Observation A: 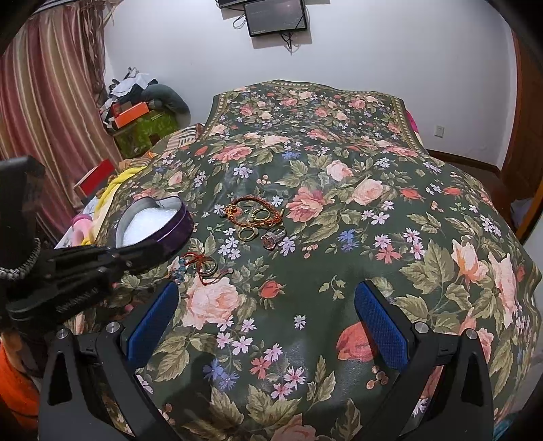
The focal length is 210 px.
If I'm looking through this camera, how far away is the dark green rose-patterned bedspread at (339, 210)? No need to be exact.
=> 19 cm
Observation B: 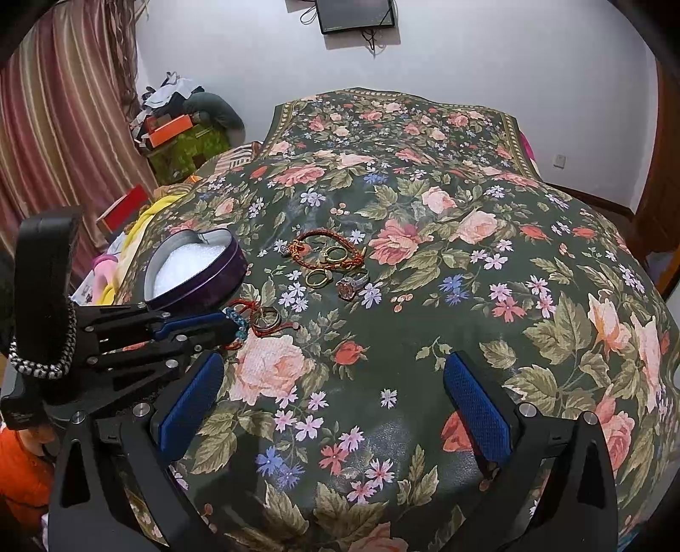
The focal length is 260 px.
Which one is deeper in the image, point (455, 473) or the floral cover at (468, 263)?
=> The floral cover at (468, 263)
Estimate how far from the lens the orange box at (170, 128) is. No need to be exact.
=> 116 cm
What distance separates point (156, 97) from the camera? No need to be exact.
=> 109 cm
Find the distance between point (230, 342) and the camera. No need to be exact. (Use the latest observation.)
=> 18 cm
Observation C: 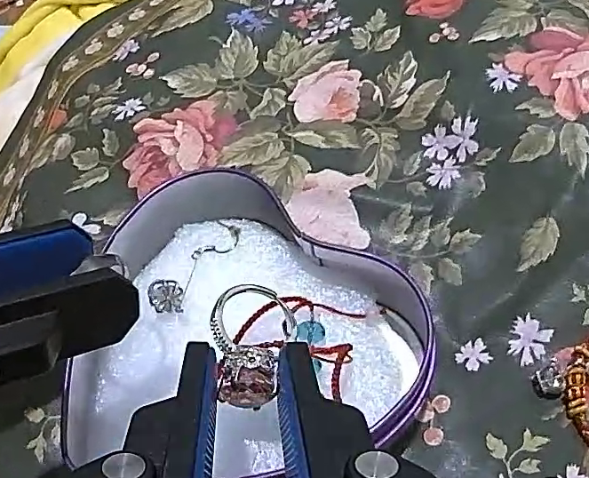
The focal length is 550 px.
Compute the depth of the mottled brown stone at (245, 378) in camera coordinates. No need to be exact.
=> 12 cm
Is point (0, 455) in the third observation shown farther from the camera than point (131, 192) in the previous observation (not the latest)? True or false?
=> False
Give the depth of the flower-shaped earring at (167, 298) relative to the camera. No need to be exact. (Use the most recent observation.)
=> 16 cm
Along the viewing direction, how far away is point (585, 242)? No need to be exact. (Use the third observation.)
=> 16 cm
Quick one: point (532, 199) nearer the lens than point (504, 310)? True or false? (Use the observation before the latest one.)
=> False
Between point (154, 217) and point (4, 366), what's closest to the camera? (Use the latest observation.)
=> Point (4, 366)
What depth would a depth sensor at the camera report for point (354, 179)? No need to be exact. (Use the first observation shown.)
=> 23 cm
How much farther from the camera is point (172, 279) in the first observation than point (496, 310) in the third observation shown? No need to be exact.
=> 3 cm
